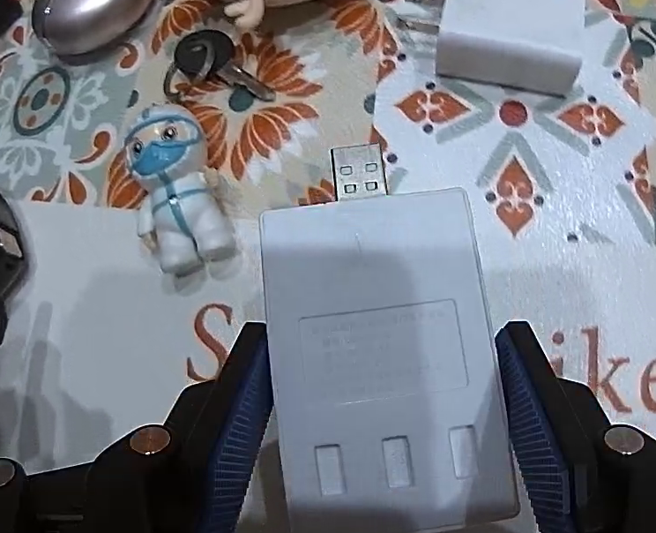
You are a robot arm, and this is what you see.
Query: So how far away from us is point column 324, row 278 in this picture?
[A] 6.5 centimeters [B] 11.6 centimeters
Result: B
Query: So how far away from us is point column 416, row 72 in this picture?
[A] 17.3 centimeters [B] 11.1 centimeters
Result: A
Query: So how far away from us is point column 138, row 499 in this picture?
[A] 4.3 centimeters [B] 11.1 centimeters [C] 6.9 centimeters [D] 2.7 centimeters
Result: C
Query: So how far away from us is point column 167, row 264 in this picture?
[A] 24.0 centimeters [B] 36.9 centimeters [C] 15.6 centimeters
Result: C
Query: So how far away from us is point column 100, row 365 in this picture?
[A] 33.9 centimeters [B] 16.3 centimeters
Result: B
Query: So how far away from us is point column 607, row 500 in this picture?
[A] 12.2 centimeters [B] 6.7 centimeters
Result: B
